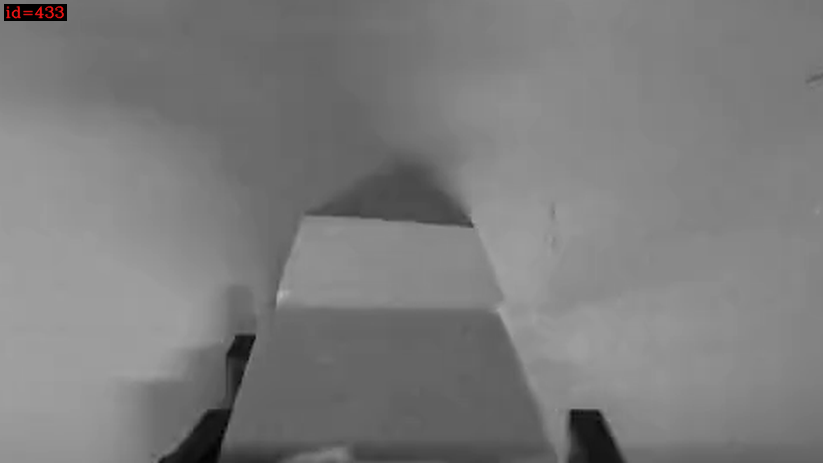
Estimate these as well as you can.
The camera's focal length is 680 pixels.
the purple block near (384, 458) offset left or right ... left 0.002 meters
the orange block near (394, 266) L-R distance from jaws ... left 0.007 meters
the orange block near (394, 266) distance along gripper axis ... 0.046 meters
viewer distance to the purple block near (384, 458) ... 0.115 meters
